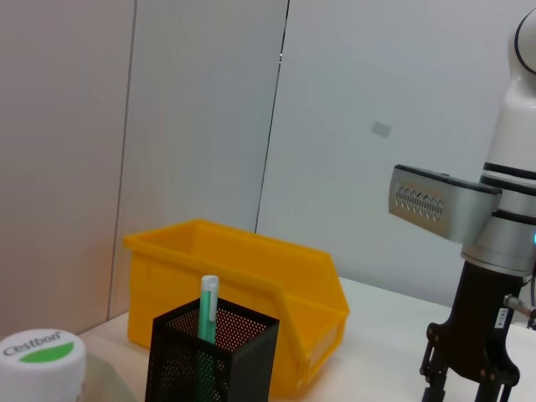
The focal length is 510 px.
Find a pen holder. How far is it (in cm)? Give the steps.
Pixel: (209, 359)
Endpoints: (151, 350), (274, 350)
Size in pixels = 274 - 151 = 123 px
Physical size ≈ 9.5 cm
Depth = focal length · physical size / size in pixels = 510 · 9.5 / 123 = 39.4 cm
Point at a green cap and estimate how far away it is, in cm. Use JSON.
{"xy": [42, 354], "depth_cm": 18.4}
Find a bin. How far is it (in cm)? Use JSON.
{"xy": [250, 275], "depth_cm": 47.5}
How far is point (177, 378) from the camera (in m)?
0.374
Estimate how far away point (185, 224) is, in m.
0.628
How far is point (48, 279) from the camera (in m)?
0.507
